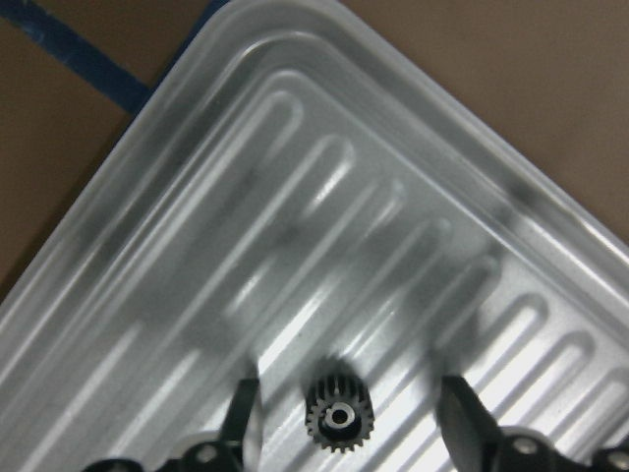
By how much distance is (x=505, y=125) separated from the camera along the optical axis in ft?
0.452

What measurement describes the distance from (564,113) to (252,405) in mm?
128

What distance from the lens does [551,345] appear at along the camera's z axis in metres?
0.145

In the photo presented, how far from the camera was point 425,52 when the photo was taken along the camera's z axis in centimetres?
13.5

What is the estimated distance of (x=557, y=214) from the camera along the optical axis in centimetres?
13.6

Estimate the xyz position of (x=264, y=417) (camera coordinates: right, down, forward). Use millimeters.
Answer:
(-17, 60, 150)

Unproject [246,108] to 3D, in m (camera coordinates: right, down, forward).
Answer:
(-0.021, -0.038, 0.137)

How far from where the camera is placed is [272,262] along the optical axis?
14.3 centimetres

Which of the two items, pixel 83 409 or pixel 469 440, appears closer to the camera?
pixel 469 440

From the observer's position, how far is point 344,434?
0.139 metres

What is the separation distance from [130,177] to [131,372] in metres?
0.063

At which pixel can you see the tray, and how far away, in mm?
(295, 129), 138 mm

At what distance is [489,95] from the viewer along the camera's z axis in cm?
13.7

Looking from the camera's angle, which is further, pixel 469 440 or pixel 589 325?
pixel 589 325

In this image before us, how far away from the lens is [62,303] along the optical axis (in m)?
0.146

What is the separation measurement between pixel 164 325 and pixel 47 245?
44mm

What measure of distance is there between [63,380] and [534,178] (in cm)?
16.2

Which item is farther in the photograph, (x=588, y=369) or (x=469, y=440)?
(x=588, y=369)
